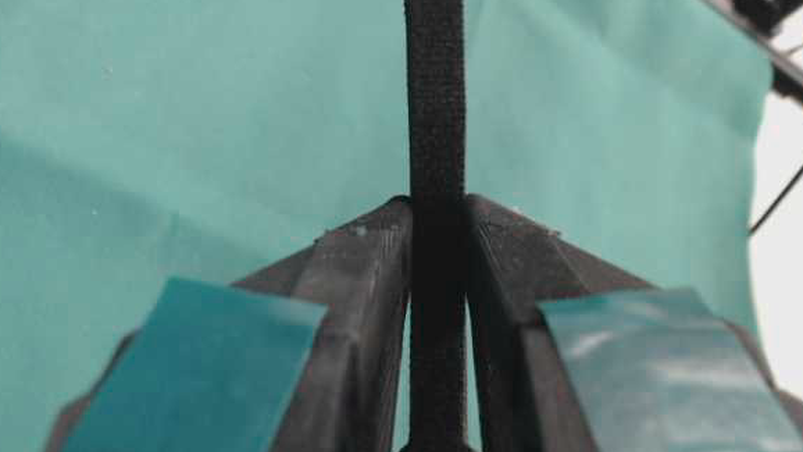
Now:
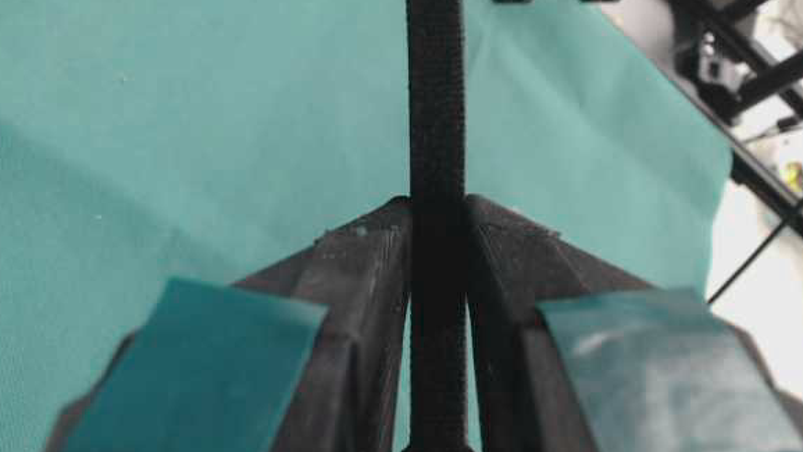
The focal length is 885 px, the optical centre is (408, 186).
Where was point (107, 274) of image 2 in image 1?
[108, 268]
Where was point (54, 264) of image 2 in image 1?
[52, 265]
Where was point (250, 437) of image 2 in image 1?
on the gripper
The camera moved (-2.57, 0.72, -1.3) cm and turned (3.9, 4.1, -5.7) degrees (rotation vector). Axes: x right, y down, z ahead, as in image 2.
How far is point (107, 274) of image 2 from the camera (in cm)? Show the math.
In image 1: (108, 268)
Lens distortion: small
With the camera's turn undone = (108, 268) rotated by (-3.9, -4.1, 5.7) degrees = (23, 298)
Shift in x = 23 − 107 = -84 px
Pixels from centre = 23 − 408 = -385 px
Depth = (focal length × move right − pixels from centre × move ahead) ÷ shift = (885 × (-2.57) − (-385) × (-1.3)) ÷ (-84) = (-2274.45 − 500.5) ÷ (-84) = -2774.95 ÷ (-84) = 33.0 cm
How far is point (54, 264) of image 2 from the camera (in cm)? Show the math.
In image 1: (52, 265)
Lens distortion: small
With the camera's turn undone = (52, 265) rotated by (-3.9, -4.1, 5.7) degrees = (-36, 289)
Shift in x = -36 − 54 = -90 px
Pixels from centre = -36 − 408 = -444 px
Depth = (focal length × move right − pixels from centre × move ahead) ÷ shift = (885 × (-2.57) − (-444) × (-1.3)) ÷ (-90) = (-2274.45 − 577.2) ÷ (-90) = -2851.65 ÷ (-90) = 31.7 cm
